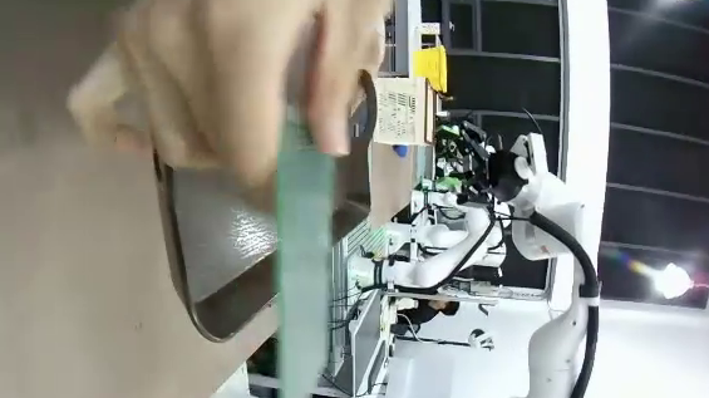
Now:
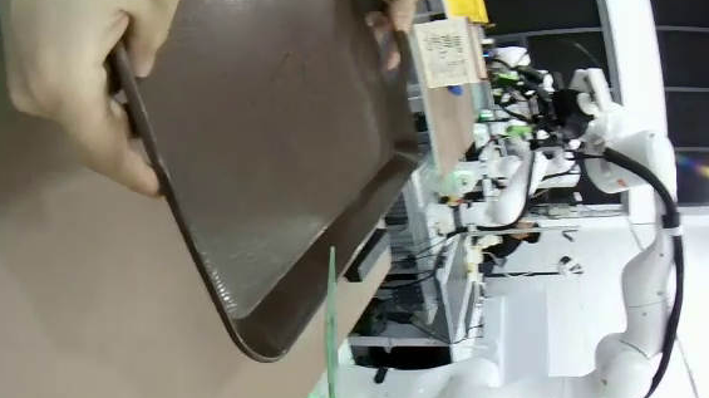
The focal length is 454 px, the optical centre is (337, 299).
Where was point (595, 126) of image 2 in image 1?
[527, 192]
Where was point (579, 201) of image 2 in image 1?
[500, 279]
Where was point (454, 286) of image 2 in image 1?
[364, 342]
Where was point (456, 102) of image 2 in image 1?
[398, 163]
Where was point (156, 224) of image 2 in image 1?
[80, 195]
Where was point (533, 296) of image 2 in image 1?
[441, 361]
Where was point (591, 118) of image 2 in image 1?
[525, 183]
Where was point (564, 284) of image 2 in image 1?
[472, 355]
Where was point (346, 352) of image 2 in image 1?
[245, 381]
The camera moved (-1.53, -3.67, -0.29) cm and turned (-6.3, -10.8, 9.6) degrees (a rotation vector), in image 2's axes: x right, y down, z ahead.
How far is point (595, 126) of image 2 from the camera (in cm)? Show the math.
Match in image 1: (527, 192)
Lens distortion: too large to triangulate
Depth by eye ~ 64.5 cm
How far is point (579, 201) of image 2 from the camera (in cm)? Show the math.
Match in image 1: (500, 279)
Lens distortion: too large to triangulate
Depth by eye ~ 476.8 cm
